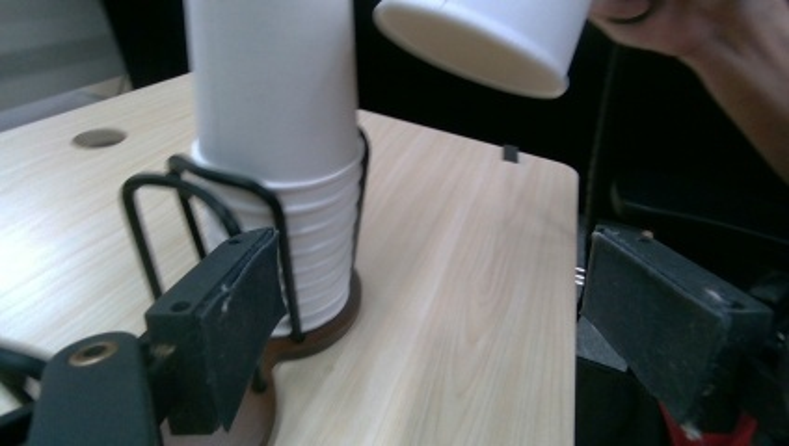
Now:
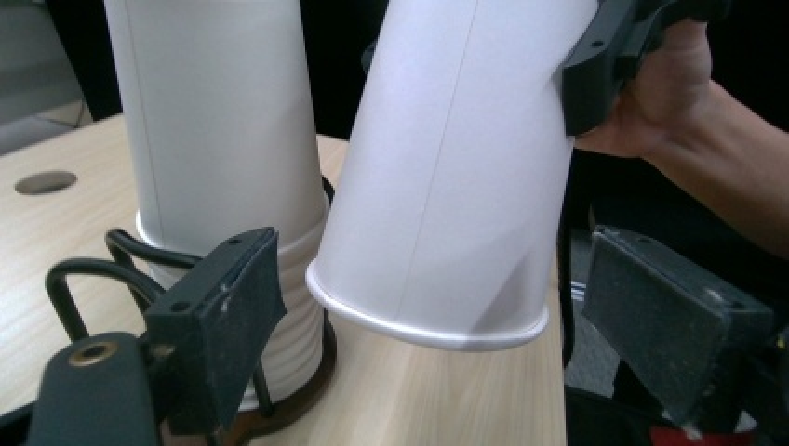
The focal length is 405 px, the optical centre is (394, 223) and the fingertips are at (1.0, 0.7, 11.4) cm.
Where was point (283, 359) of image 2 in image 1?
[316, 288]
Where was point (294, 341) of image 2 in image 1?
[326, 272]
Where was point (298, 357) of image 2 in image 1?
[329, 289]
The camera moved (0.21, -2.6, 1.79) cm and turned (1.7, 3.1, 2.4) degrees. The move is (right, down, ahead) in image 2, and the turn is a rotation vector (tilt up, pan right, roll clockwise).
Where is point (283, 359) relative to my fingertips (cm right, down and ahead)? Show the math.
Same point in image 1: (316, 288)
Lens distortion: small
With the camera's turn undone = (316, 288) rotated by (-1.7, -3.1, -2.4) degrees = (296, 305)
Parallax in y = 305 − 359 = -54 px
Pixels from centre = 305 − 223 = 82 px
Depth = (focal length × move down − pixels from centre × move ahead) ÷ parallax = (405 × (-2.6) − 82 × 1.79) ÷ (-54) = (-1053 − 146.78) ÷ (-54) = -1199.78 ÷ (-54) = 22.2 cm
Right of the camera = (x − centre x) × depth ÷ focal length = (283 − 394) × 22.2 ÷ 405 = -6.1 cm
Down from the camera = (y − centre y) × depth ÷ focal length = (359 − 223) × 22.2 ÷ 405 = 7.5 cm
Offset = (right, down, depth) − fingertips = (-6.1, 7.5, 22.2) − (1.0, 0.7, 11.4) = (-7.1, 6.8, 10.8) cm
Between the fingers? no
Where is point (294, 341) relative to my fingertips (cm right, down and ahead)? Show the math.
Same point in image 1: (326, 272)
Lens distortion: small
With the camera's turn undone = (326, 272) rotated by (-1.7, -3.1, -2.4) degrees = (305, 288)
Parallax in y = 288 − 341 = -53 px
Pixels from centre = 288 − 223 = 65 px
Depth = (focal length × move down − pixels from centre × move ahead) ÷ parallax = (405 × (-2.6) − 65 × 1.79) ÷ (-53) = (-1053 − 116.35) ÷ (-53) = -1169.35 ÷ (-53) = 22.1 cm
Right of the camera = (x − centre x) × depth ÷ focal length = (294 − 394) × 22.1 ÷ 405 = -5.5 cm
Down from the camera = (y − centre y) × depth ÷ focal length = (341 − 223) × 22.1 ÷ 405 = 6.4 cm
Offset = (right, down, depth) − fingertips = (-5.5, 6.4, 22.1) − (1.0, 0.7, 11.4) = (-6.5, 5.7, 10.7) cm
Between the fingers? no
